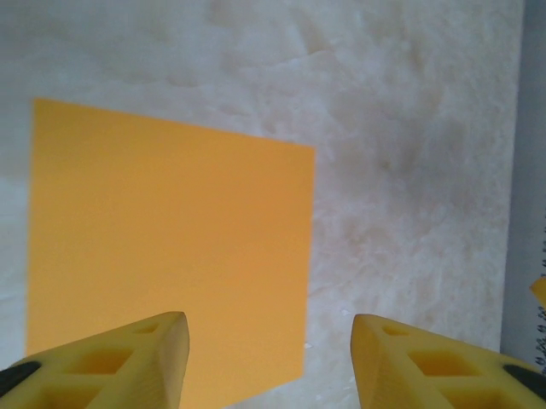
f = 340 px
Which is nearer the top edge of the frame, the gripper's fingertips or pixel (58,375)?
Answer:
The gripper's fingertips are nearer the top of the frame than pixel (58,375).
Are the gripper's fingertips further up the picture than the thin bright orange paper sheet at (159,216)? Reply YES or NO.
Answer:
NO.
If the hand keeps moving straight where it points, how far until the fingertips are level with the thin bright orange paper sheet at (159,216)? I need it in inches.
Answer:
Around 4.3 in to go.
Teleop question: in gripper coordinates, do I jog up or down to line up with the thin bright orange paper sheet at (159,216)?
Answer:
You'd move down.
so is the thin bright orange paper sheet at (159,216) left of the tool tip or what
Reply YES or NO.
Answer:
YES
